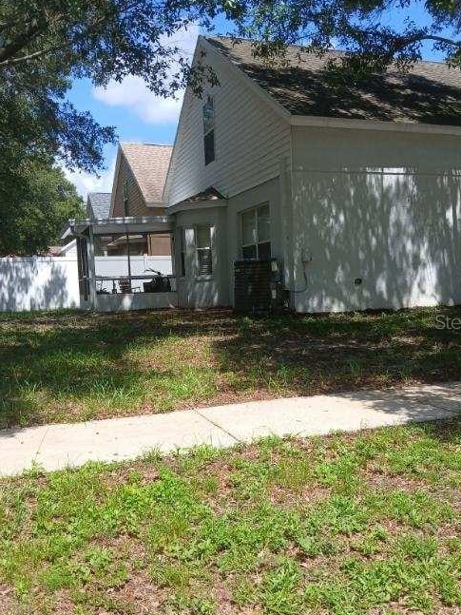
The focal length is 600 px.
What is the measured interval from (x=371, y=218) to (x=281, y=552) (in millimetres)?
10448

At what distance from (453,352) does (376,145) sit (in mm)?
5973

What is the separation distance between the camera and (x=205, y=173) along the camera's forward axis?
58.5 feet

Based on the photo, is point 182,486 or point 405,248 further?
point 405,248

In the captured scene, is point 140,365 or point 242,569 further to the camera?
point 140,365

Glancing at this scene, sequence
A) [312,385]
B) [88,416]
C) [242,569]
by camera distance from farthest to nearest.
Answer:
[312,385]
[88,416]
[242,569]

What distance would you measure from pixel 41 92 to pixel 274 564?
14.4 m

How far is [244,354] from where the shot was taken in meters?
8.48

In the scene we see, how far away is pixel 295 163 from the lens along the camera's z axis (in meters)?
12.1

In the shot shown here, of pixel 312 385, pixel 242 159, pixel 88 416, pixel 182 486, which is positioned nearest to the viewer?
pixel 182 486

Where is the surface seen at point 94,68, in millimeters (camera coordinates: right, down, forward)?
(-2825, -4959, 12615)

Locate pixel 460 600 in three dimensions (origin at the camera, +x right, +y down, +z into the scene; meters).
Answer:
(1.10, 1.40, 2.82)

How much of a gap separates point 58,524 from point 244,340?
6.30 m

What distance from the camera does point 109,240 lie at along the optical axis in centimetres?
2020

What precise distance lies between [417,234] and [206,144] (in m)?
7.29

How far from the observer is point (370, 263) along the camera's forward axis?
1286 centimetres

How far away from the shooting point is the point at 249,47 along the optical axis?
51.5ft

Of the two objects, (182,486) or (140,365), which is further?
(140,365)

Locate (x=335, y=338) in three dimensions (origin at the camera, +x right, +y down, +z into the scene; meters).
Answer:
(1.70, 0.51, 9.68)

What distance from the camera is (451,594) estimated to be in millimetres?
2859

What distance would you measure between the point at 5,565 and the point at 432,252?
1201 centimetres

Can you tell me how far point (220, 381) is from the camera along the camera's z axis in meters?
6.85

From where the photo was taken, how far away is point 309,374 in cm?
721
